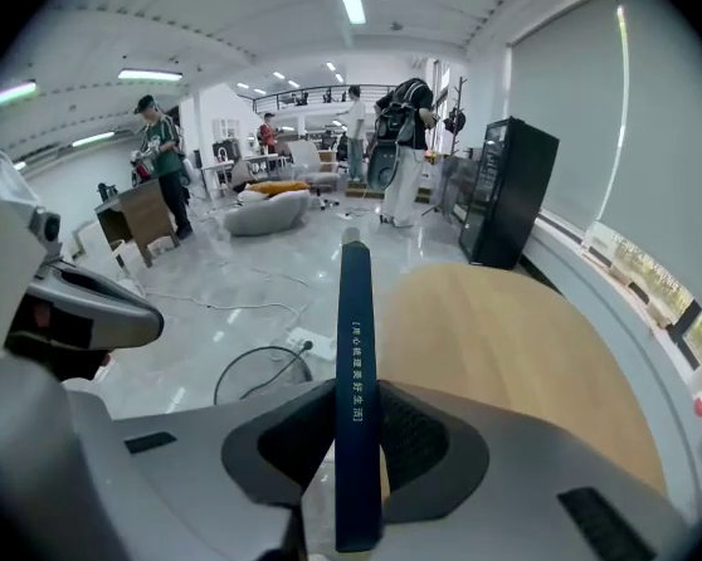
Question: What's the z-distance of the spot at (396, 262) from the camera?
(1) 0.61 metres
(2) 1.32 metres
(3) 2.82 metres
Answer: 2

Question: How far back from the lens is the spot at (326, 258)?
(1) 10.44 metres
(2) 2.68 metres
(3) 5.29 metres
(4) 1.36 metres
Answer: 4

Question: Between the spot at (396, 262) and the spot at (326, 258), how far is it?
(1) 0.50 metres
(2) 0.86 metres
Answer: 1

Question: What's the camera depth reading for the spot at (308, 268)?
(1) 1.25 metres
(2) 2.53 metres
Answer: 1

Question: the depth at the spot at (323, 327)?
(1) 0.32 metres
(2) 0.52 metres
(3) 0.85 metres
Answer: 3

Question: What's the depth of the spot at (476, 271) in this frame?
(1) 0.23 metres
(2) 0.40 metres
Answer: 2

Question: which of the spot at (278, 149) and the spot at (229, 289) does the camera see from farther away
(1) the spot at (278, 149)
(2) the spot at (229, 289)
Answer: 1

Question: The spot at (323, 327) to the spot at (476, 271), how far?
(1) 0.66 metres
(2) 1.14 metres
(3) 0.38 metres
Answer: 1

